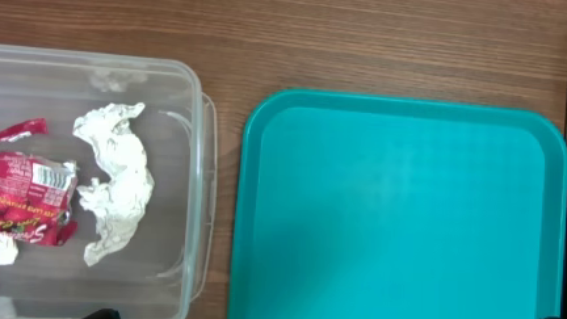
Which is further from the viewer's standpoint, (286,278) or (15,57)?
(286,278)

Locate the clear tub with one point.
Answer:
(192,116)

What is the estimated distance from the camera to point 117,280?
38.9 centimetres

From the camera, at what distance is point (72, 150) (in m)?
0.39

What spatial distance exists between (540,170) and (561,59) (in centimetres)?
11.3

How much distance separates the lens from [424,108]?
38.6 centimetres

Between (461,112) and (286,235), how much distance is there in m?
0.20

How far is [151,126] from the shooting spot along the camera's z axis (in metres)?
0.40

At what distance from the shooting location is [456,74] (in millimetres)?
400

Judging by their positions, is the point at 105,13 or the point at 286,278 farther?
the point at 105,13

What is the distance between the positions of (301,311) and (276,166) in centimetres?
13.5

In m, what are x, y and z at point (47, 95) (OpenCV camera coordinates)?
(-0.203, -0.055, 0.397)

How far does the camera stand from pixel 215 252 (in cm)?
39.2

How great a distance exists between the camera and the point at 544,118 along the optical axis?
37.7cm

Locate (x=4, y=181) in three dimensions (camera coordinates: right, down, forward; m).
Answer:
(-0.228, 0.019, 0.375)

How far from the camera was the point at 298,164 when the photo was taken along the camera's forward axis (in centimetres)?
39.5

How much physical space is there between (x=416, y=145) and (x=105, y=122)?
27.0 centimetres

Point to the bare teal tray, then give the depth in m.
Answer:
(397,234), 0.387 m

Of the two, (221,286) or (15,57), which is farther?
(221,286)
